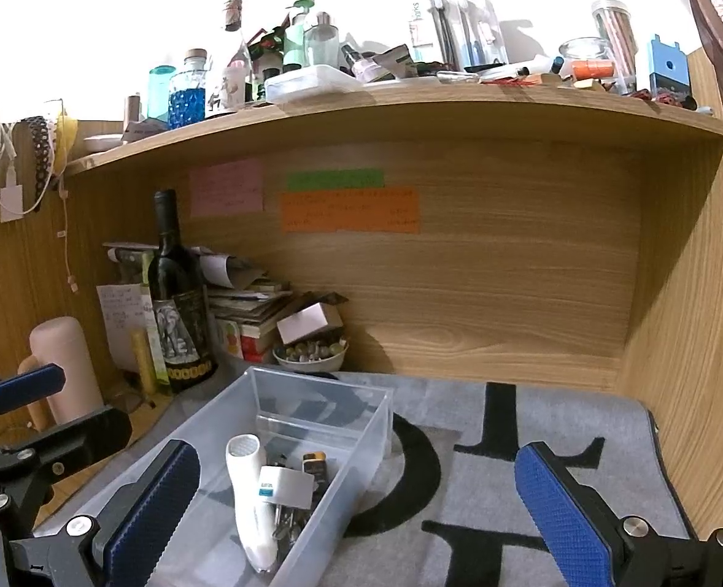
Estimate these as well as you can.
Prompt: How far away from the viewer does the bin at (x=218, y=573) sit? Answer in a sentence.
Response: Looking through the camera, the bin at (x=218, y=573) is about 217 millimeters away.

Prompt: Which is closer to where the photo was taken from, the spot at pixel (x=295, y=264) or the spot at pixel (x=329, y=45)? Answer in a sentence.
Response: In this photo, of the spot at pixel (x=295, y=264) and the spot at pixel (x=329, y=45), the one closer to the camera is the spot at pixel (x=329, y=45).

Prompt: Depth estimate for the spot at pixel (x=398, y=159), please. Answer in a sentence.
Response: Measured from the camera, the spot at pixel (x=398, y=159) is 501 millimeters away.

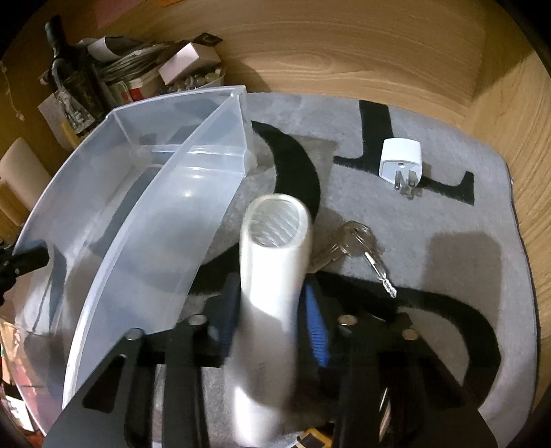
Prompt: How far away from the viewer does the white plug adapter at (x=401, y=160) sit? Answer in a sentence.
Response: Looking through the camera, the white plug adapter at (x=401, y=160) is about 140 millimeters away.

Prompt: Which is closer to where the photo was taken from, the grey mat at (x=430, y=269) or the spot at pixel (x=293, y=112)? Answer in a sentence.
Response: In this photo, of the grey mat at (x=430, y=269) and the spot at pixel (x=293, y=112), the one closer to the camera is the grey mat at (x=430, y=269).

Prompt: Depth estimate for the spot at pixel (x=250, y=195), please. Answer in a sentence.
Response: Measured from the camera, the spot at pixel (x=250, y=195) is 171 millimeters away.

